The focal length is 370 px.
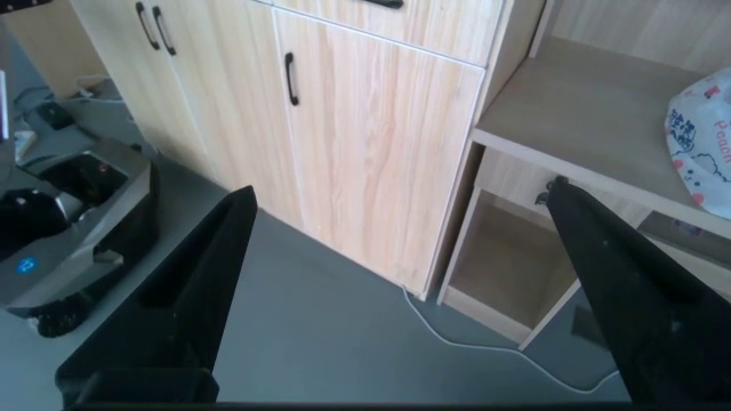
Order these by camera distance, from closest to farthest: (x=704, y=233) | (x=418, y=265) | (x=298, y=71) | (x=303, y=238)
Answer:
(x=704, y=233) < (x=298, y=71) < (x=418, y=265) < (x=303, y=238)

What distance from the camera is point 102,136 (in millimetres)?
1380

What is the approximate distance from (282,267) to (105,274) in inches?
18.52

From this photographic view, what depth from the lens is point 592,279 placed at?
0.104 meters

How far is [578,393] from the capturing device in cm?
93.6

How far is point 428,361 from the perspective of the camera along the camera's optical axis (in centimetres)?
97.7

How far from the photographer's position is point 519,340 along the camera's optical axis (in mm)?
990

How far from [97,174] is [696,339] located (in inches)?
51.02

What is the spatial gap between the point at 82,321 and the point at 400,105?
38.76 inches

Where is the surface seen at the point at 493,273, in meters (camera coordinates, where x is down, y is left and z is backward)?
(0.154, -0.349, -1.015)

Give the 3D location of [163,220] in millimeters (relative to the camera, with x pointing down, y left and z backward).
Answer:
(14, 636, -1186)

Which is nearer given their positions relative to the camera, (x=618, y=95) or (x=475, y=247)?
(x=618, y=95)

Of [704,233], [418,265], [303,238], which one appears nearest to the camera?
[704,233]

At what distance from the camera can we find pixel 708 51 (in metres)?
0.708

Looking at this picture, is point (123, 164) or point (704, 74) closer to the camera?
point (704, 74)

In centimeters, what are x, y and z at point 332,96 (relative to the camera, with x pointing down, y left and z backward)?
(-23.2, 6.2, -72.5)

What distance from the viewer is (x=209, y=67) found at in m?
0.860

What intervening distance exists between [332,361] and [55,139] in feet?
4.249

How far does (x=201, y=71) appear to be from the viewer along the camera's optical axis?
0.881m

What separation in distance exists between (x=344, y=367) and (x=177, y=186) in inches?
32.14

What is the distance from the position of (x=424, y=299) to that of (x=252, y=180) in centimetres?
59.5

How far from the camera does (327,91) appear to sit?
2.372 ft

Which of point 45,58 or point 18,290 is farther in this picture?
point 45,58
